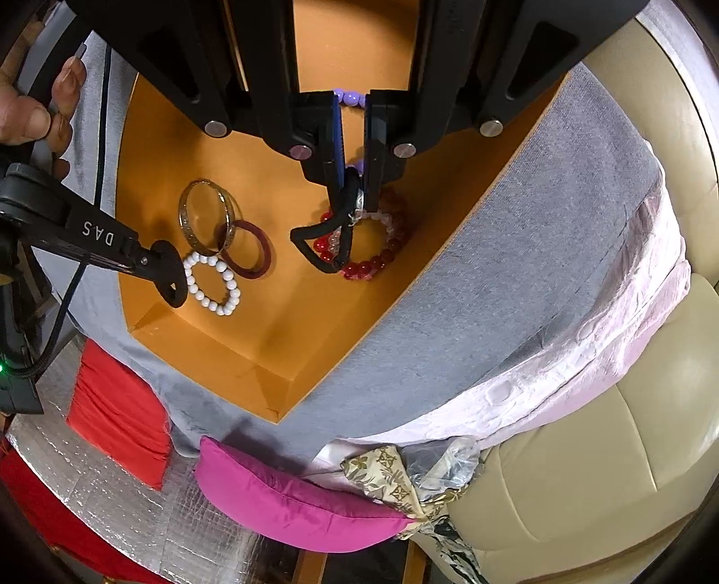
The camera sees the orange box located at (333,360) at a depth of 18.8 cm.
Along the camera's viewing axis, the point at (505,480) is 33.2 cm out.
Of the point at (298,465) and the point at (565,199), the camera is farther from the point at (298,465).
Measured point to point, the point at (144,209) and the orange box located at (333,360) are 19.5 cm apart.
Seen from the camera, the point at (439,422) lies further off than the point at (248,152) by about 17.3 cm.
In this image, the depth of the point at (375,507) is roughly 36.4 cm.
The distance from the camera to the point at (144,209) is 17.0 cm.
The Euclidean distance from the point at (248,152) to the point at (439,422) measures 38.4 cm.
